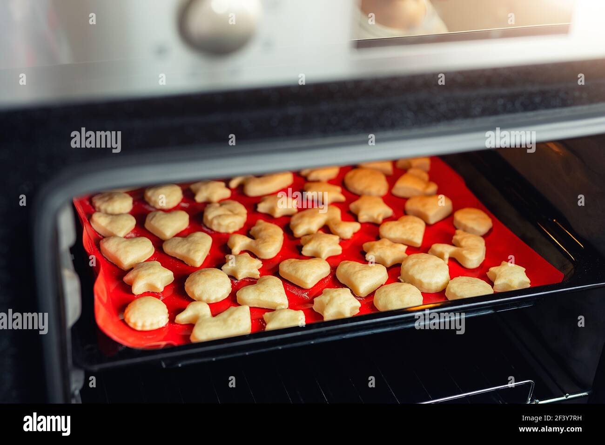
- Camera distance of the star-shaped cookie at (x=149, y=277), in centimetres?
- 81.5 cm
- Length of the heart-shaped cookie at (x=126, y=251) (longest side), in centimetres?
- 4.7 cm
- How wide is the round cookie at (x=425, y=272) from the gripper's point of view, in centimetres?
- 4.5 cm
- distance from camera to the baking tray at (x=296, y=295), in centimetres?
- 84.2 cm
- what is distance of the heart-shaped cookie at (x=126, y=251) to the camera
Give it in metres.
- 0.841 m
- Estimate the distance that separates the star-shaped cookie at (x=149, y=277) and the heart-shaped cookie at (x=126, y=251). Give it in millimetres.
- 42 mm
